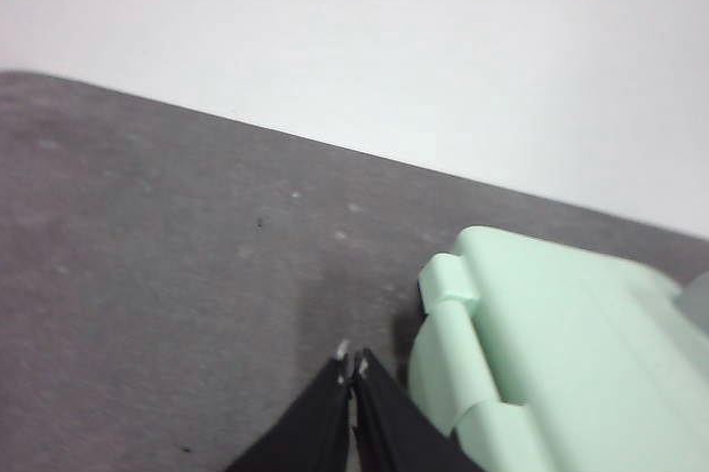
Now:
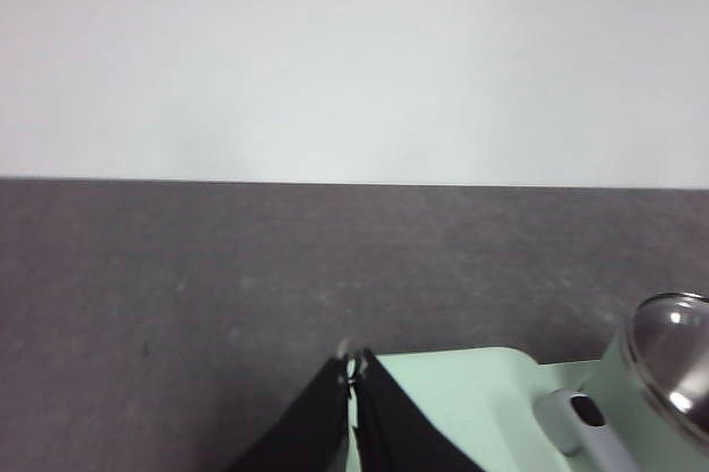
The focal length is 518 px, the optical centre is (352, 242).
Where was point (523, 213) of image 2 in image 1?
[627, 234]
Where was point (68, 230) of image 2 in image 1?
[200, 139]
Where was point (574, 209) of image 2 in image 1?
[681, 245]
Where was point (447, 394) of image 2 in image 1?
[578, 268]
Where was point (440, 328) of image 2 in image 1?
hidden
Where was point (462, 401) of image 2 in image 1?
[595, 276]
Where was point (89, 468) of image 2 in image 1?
[201, 278]
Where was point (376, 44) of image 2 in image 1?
[509, 35]
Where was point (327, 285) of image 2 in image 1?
[431, 229]
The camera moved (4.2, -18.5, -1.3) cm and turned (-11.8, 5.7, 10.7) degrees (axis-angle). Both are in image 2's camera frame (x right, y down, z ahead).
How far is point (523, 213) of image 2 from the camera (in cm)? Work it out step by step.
Match in image 1: (627, 234)
Lens distortion: small
With the camera's turn undone = (627, 234) rotated by (11.8, -5.7, -10.7) degrees = (556, 83)
Parallax in y = 83 - 213 = -130 px
Pixels from centre = 83 - 242 = -159 px
Depth = (focal length · move down - pixels from centre · move ahead) / parallax = (518 · (-18.5) - (-159) · (-1.3)) / (-130) = (-9583 - 206.7) / (-130) = -9789.7 / (-130) = 75.3 cm
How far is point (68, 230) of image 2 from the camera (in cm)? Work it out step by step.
Match in image 1: (200, 139)
Lens distortion: small
With the camera's turn undone = (200, 139) rotated by (11.8, -5.7, -10.7) degrees = (102, 55)
Parallax in y = 55 - 230 = -175 px
Pixels from centre = 55 - 242 = -187 px
Depth = (focal length · move down - pixels from centre · move ahead) / parallax = (518 · (-18.5) - (-187) · (-1.3)) / (-175) = (-9583 - 243.1) / (-175) = -9826.1 / (-175) = 56.1 cm
